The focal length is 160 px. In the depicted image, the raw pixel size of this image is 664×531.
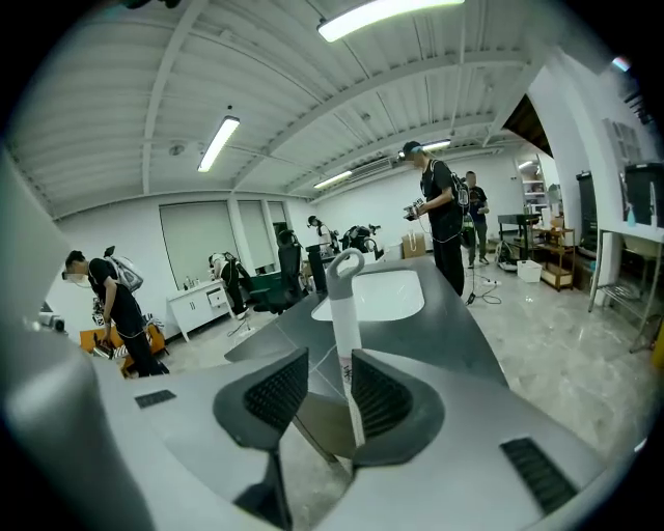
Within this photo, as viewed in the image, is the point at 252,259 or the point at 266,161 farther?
the point at 252,259

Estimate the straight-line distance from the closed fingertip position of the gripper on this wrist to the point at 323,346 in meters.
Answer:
0.184

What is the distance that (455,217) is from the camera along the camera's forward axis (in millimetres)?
1006

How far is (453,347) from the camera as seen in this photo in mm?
180

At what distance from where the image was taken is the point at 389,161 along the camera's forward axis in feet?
11.293

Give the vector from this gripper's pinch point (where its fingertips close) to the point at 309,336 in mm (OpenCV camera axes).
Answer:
(-40, 81, 208)

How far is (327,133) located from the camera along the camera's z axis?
2222mm

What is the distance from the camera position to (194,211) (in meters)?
2.514

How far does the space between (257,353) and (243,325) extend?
97.02 inches

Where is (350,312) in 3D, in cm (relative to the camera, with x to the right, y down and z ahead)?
(1.5, 3.3, 12.7)

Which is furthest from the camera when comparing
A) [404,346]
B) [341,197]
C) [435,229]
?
[341,197]

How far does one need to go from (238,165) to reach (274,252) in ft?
7.516

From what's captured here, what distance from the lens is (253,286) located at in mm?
2996

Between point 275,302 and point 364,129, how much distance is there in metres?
3.233

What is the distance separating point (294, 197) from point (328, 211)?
120.7 cm

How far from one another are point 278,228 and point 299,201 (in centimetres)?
118.4

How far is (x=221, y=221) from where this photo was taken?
302.1cm

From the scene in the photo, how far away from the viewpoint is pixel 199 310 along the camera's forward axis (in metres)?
2.167

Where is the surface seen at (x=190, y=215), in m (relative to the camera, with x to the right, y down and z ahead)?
(-2.888, -1.172, 2.446)

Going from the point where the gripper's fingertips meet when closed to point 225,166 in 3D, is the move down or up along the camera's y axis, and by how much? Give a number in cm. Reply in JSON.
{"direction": "up", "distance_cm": 206.5}

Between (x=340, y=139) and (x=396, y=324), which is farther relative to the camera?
(x=340, y=139)

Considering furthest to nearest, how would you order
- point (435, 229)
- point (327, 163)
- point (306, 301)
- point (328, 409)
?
point (327, 163) > point (435, 229) > point (306, 301) > point (328, 409)

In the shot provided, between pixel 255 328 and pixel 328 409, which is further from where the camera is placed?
pixel 255 328

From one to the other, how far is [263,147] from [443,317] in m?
3.302

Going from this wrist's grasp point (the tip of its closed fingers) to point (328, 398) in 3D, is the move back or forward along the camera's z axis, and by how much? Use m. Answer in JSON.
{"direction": "forward", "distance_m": 0.055}

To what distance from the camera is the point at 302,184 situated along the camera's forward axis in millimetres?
3821

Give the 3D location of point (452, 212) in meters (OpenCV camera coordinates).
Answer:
(0.943, -0.474, 1.006)
